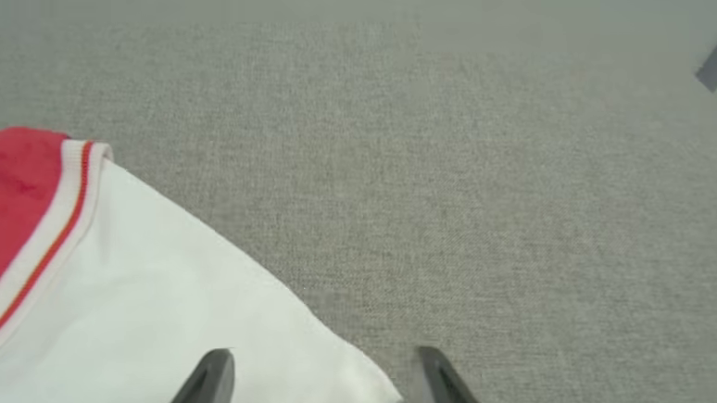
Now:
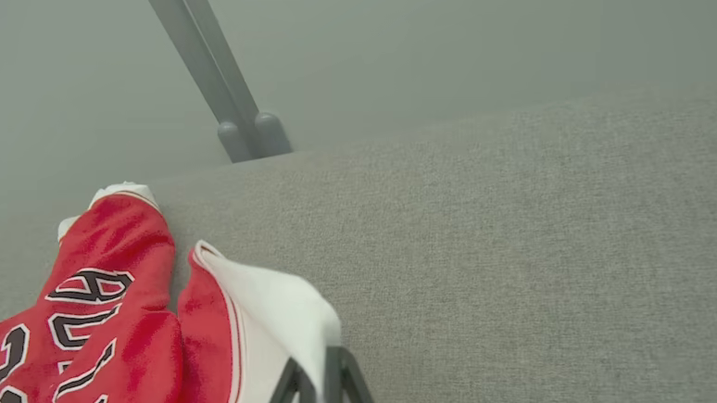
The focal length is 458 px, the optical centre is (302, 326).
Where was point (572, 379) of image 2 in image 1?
[394, 214]
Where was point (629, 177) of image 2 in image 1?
[447, 44]
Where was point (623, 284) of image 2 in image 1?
[445, 130]
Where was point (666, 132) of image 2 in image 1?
[478, 18]
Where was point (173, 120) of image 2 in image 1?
out of view
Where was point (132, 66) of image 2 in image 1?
out of view
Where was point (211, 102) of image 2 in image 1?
out of view
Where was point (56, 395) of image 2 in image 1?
out of view
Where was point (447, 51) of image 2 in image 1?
out of view
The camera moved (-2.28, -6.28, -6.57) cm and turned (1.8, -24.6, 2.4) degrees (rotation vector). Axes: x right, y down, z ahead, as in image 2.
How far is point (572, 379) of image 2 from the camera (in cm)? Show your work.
In image 1: (394, 214)
Lens distortion: small
Corrected for the turn = (394, 214) rotated by (-1.8, 24.6, -2.4) degrees = (626, 199)
Disparity in y = 199 - 379 = -180 px
Pixels from centre = 199 - 326 = -127 px
Depth = (focal length * move down - pixels from centre * move ahead) / disparity = (458 * (-6.28) - (-127) * (-6.57)) / (-180) = (-2876.24 - 834.39) / (-180) = -3710.63 / (-180) = 20.6 cm
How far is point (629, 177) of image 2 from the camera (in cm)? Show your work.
In image 1: (447, 44)
Lens distortion: small
Corrected for the turn = (447, 44) rotated by (-1.8, 24.6, -2.4) degrees = (693, -22)
Disparity in y = -22 - 177 = -199 px
Pixels from centre = -22 - 326 = -348 px
Depth = (focal length * move down - pixels from centre * move ahead) / disparity = (458 * (-6.28) - (-348) * (-6.57)) / (-199) = (-2876.24 - 2286.36) / (-199) = -5162.6 / (-199) = 25.9 cm
